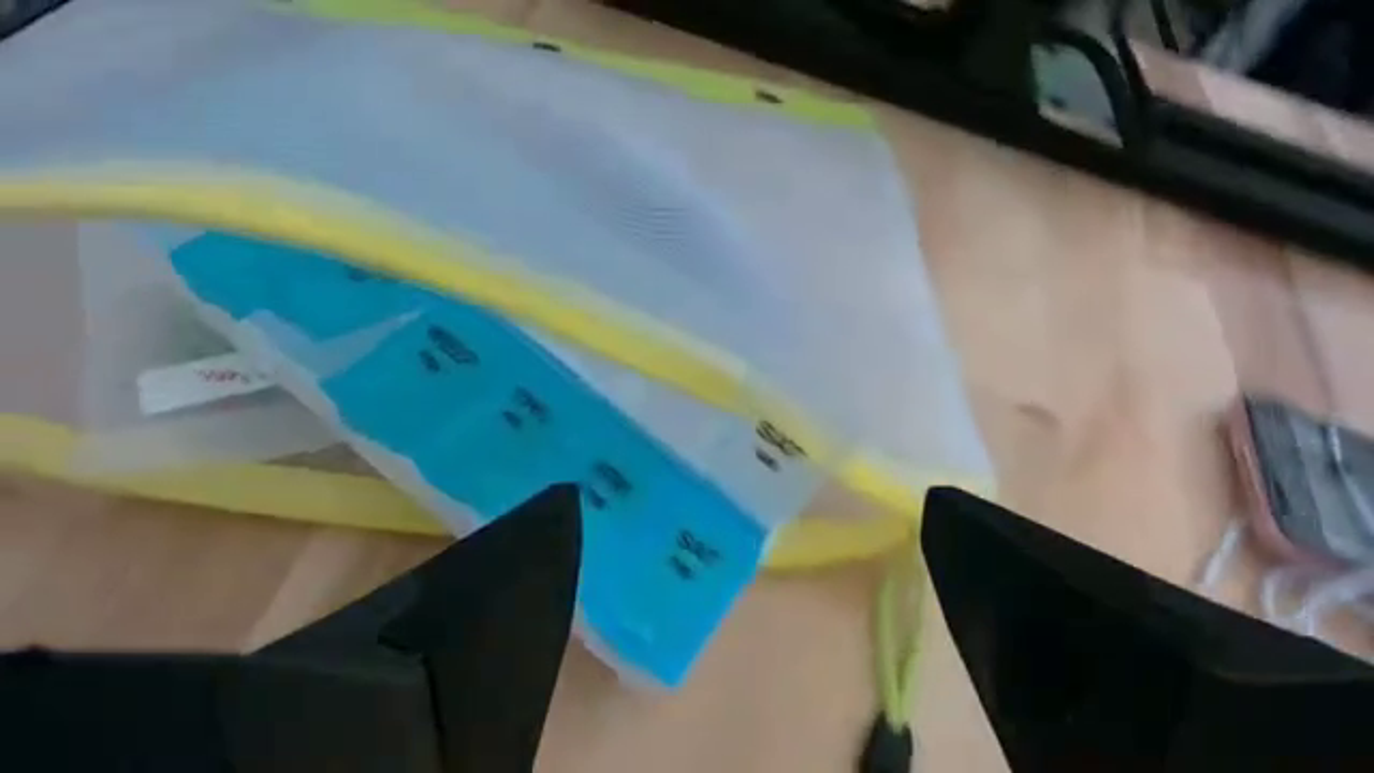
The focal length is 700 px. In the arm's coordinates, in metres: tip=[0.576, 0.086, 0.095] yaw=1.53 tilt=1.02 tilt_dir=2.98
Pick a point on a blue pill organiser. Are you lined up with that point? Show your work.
Blue pill organiser: at (451, 398)
Going straight down, the gripper lands at: (681, 637)
Gap right in the image ≈ -0.061 m
Gap up in the image ≈ 0.055 m
Image right, in the arm's axes = (cos(yaw), sin(yaw)) = (cos(1.53), sin(1.53)) = (0.041, 0.999)
Image up, in the arm's axes = (-sin(yaw), cos(yaw)) = (-0.999, 0.041)
Move = gap right × image right + gap up × image up = -0.061 × (0.041, 0.999) + 0.055 × (-0.999, 0.041) = (-0.057, -0.059) m
Goal = tip + move = (0.576, 0.086) + (-0.057, -0.059) = (0.519, 0.027) m
Length of the move = √((-0.057)² + (-0.059)²) = 0.082 m
Lined up (within 0.02 m)? 0.082 ≥ 0.02, so no
